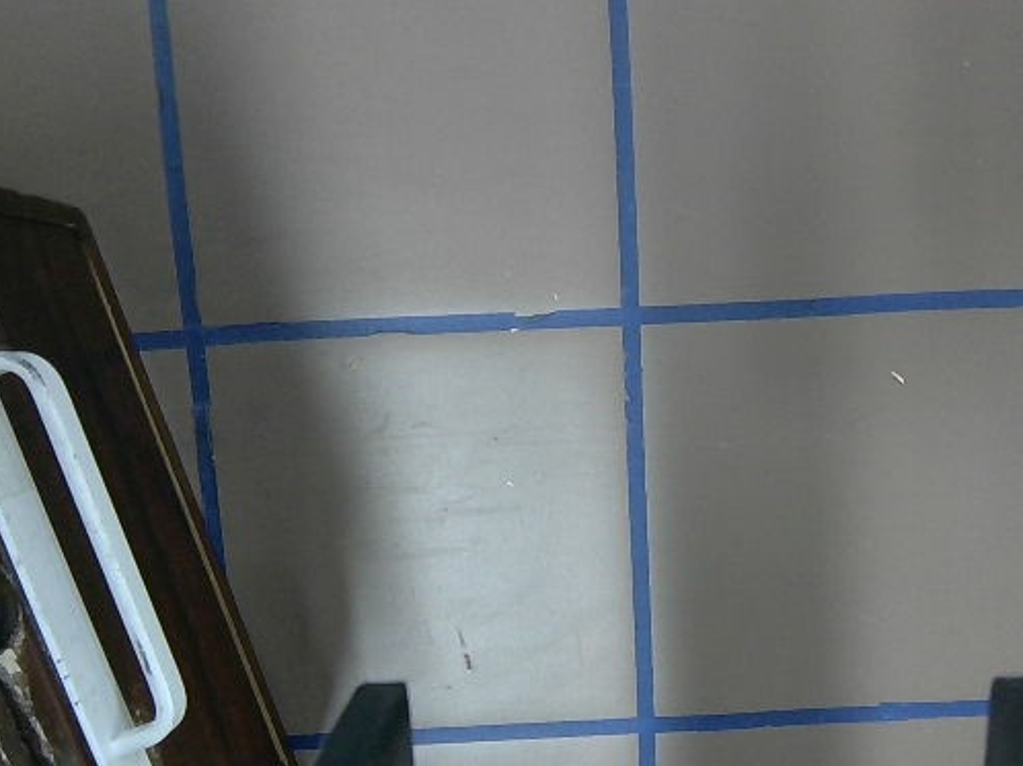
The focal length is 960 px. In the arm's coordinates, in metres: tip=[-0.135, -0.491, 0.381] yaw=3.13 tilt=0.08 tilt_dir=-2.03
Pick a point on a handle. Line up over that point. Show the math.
Handle: at (116, 742)
Where the gripper would land: (641, 448)
Offset right in the image ≈ -0.209 m
Offset up in the image ≈ -0.091 m
Image right, in the arm's axes = (cos(yaw), sin(yaw)) = (cos(3.13), sin(3.13)) = (-1.000, 0.012)
Image up, in the arm's axes = (-sin(yaw), cos(yaw)) = (-0.012, -1.000)
Move = offset right × image right + offset up × image up = -0.209 × (-1.000, 0.012) + (-0.091) × (-0.012, -1.000) = (0.210, 0.088) m
New position = tip + move = (-0.135, -0.491) + (0.210, 0.088) = (0.075, -0.403) m
Length of the move = √(0.210² + 0.088²) = 0.228 m
Lined up to begin with (within 0.02 m)? 0.228 ≥ 0.02, so no
